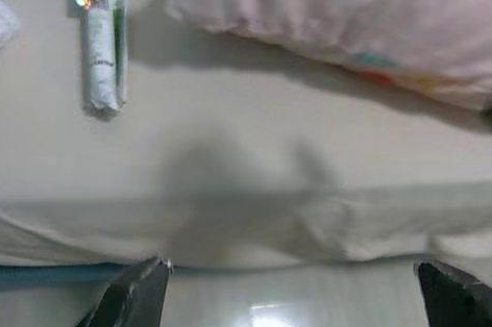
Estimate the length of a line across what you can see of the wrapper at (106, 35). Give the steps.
True size ≈ 3.6 cm
Endpoints: (80, 35), (127, 35)
Size in the image = 127 - 80 = 47 px
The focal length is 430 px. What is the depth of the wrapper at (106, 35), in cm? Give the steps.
Depth = focal length · true size / size in the image = 430 · 3.6 / 47 = 32.9 cm
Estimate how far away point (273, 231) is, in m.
0.41
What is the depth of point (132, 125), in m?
0.33
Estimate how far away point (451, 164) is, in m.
0.40
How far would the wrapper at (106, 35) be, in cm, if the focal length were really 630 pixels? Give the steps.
Depth = focal length · true size / size in the image = 630 · 3.6 / 47 = 48.3 cm
